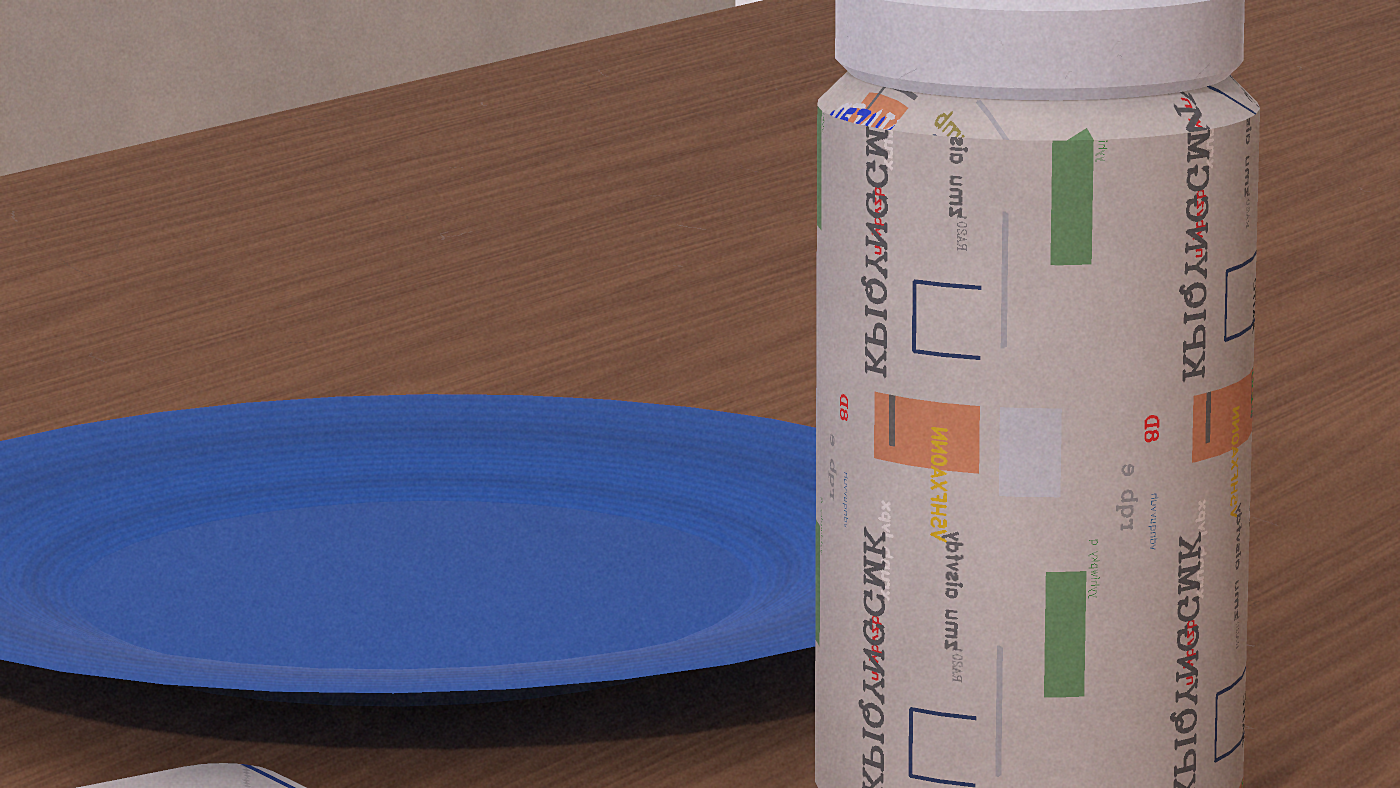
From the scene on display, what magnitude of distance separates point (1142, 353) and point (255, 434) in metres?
0.28

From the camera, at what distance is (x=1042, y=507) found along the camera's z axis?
26.06 inches

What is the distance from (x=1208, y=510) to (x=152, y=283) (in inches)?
19.17

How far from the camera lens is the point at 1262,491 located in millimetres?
907

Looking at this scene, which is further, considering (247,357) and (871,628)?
(247,357)

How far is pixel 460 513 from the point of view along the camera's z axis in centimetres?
86.5

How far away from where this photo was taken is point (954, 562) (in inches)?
26.24

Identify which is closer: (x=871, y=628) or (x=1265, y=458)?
(x=871, y=628)

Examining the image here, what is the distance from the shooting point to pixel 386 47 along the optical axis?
5.285ft

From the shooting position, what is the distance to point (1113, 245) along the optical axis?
0.66 m

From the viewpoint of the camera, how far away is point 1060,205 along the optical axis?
2.139ft

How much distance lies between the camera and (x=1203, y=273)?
26.12 inches

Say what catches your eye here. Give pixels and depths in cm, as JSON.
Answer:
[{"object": "plate", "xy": [408, 546], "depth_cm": 84.1}]

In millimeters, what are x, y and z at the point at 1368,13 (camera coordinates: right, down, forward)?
(226, -129, 1562)

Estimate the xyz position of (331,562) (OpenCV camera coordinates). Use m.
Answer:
(-0.066, 0.030, 0.830)

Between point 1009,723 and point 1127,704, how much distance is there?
1.7cm

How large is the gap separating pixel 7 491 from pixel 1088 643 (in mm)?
260
